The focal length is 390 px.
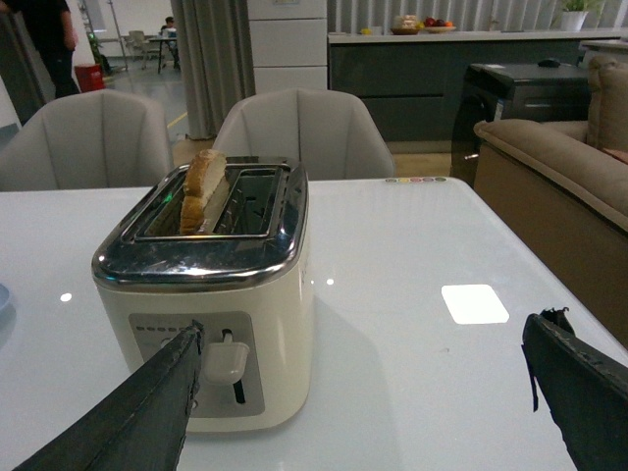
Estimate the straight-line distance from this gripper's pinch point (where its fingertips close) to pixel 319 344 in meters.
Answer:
0.37

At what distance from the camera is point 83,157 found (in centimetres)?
105.1

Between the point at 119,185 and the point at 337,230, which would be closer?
the point at 337,230

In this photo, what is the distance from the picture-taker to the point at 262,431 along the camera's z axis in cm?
35.9

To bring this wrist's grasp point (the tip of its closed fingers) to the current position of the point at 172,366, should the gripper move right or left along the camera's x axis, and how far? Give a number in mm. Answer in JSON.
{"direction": "left", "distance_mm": 38}

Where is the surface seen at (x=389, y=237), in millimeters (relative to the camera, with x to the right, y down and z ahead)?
(124, -3, 655)

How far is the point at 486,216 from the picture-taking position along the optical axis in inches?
28.17

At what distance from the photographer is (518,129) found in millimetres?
1447

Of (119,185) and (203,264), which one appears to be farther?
(119,185)

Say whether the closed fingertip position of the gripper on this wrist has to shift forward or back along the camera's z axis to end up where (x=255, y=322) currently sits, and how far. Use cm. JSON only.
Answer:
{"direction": "forward", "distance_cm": 16.5}

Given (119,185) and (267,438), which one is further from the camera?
(119,185)

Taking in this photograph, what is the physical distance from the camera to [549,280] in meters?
0.55

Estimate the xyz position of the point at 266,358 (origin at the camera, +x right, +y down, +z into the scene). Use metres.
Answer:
(-0.035, 0.086, 0.284)

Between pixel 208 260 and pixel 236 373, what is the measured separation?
0.07m

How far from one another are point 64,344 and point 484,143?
5.419 ft

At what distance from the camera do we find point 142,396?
7.3 cm

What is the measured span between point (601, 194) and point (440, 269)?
73.6 centimetres

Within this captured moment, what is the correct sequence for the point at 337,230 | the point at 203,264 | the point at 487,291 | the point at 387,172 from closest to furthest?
the point at 203,264 < the point at 487,291 < the point at 337,230 < the point at 387,172

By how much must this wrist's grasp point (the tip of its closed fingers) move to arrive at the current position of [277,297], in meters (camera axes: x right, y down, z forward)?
(-0.034, 0.017, 0.167)

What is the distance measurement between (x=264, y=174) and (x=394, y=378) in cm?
25.6

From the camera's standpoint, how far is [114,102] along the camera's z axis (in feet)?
3.35

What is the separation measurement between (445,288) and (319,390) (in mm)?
238

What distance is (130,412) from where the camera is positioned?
69 mm

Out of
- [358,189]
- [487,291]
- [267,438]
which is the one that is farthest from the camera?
[358,189]

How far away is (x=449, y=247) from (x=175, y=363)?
598 mm

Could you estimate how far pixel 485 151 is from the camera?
1652 mm

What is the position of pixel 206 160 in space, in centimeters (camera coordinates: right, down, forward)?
(-9.3, -6.8, 33.3)
